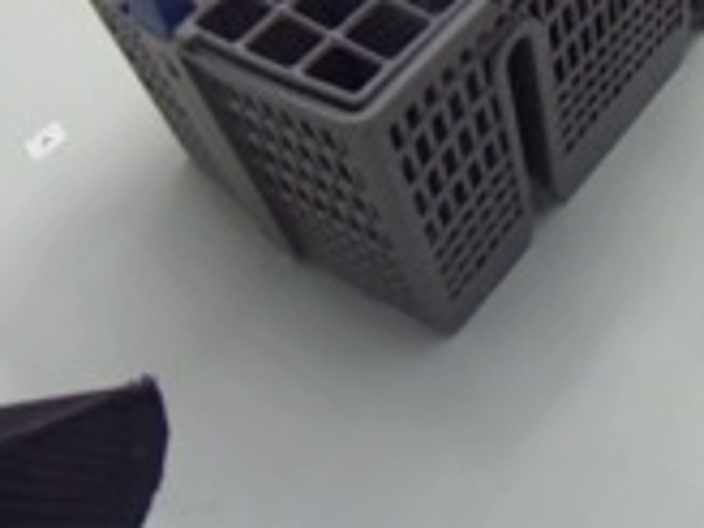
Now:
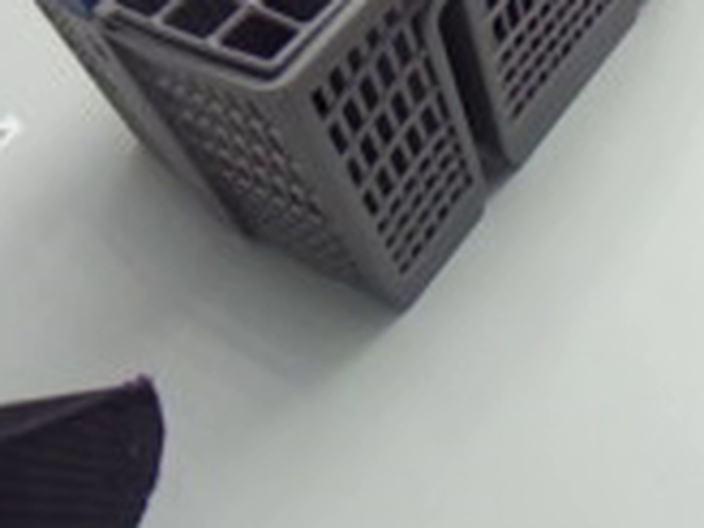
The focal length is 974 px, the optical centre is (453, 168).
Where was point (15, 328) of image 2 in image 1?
[57, 334]
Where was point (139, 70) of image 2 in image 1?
[212, 93]
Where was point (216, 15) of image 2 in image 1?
[299, 45]
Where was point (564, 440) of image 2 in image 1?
[601, 467]
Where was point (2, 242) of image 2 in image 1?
[45, 248]
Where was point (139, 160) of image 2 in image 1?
[189, 176]
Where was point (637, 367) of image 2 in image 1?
[673, 400]
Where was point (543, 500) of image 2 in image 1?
[579, 524]
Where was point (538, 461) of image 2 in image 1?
[576, 486]
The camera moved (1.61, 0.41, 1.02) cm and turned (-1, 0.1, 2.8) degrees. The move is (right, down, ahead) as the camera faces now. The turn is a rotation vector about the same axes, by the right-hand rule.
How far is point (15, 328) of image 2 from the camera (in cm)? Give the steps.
In image 1: (57, 334)
Lens distortion: too large to triangulate
Depth by eye ≈ 33.5 cm
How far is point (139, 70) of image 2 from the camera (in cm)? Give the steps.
In image 1: (212, 93)
Lens distortion: too large to triangulate
Depth by eye ≈ 25.9 cm
